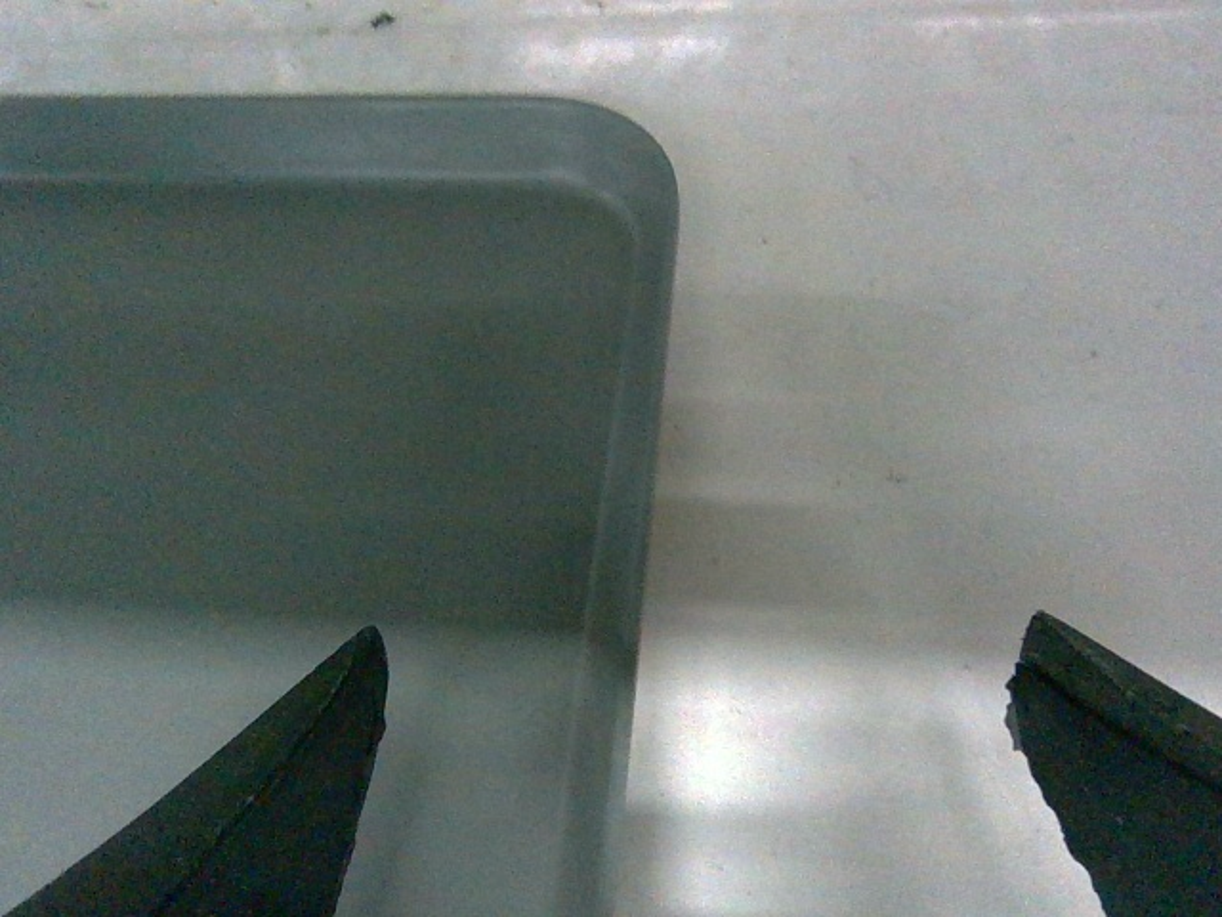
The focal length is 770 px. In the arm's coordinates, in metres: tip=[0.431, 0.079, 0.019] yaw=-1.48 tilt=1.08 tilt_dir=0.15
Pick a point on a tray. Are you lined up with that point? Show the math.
Tray: pixel (308, 342)
Spot straight below the gripper: (697, 694)
Error right in the image: about -0.081 m
Error up in the image: about 0.075 m
Image right, in the arm's axes = (cos(yaw), sin(yaw)) = (cos(-1.48), sin(-1.48)) = (0.091, -0.996)
Image up, in the arm's axes = (-sin(yaw), cos(yaw)) = (0.996, 0.091)
Move = error right * image right + error up * image up = -0.081 * (0.091, -0.996) + 0.075 * (0.996, 0.091) = (0.067, 0.088) m
New position = tip + move = (0.431, 0.079) + (0.067, 0.088) = (0.498, 0.167) m
Distance to move = sqrt(0.067^2 + 0.088^2) = 0.111 m
Lined up (within 0.02 m)? 0.111 >= 0.02, so no
